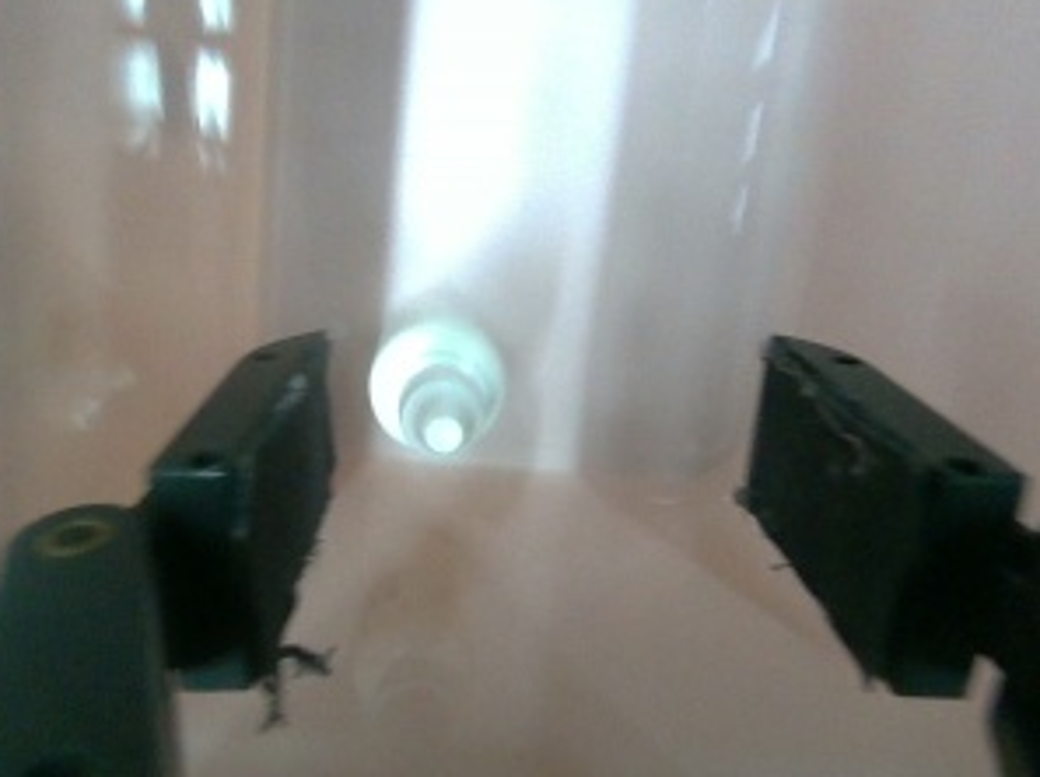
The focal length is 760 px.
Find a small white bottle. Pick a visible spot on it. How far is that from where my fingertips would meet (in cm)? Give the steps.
Where the fingertips would meet: pixel (528, 400), depth ≈ 11.2 cm
Small white bottle: pixel (435, 369), depth ≈ 20.3 cm
Ahead = object depth - fingertip depth = 20.3 - 11.2 = 9.1 cm
Right of the fingertips ≈ -1.7 cm
Down from the fingertips ≈ -0.3 cm
Straight-line distance = √(ahead² + right² + down²) = √(9.1² + (-1.7)² + (-0.3)²) = 9.3 cm
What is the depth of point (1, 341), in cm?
20.9
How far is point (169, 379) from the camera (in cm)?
21.3
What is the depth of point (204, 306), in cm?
20.9
